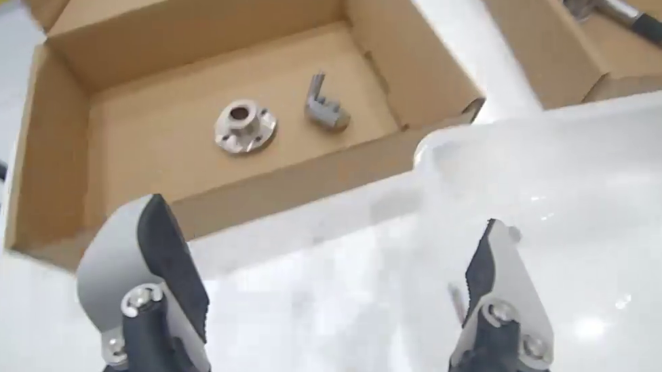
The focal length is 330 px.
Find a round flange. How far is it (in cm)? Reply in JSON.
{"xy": [245, 126], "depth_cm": 27.2}
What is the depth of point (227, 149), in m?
0.281
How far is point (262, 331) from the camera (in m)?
0.223
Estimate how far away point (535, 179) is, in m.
0.239
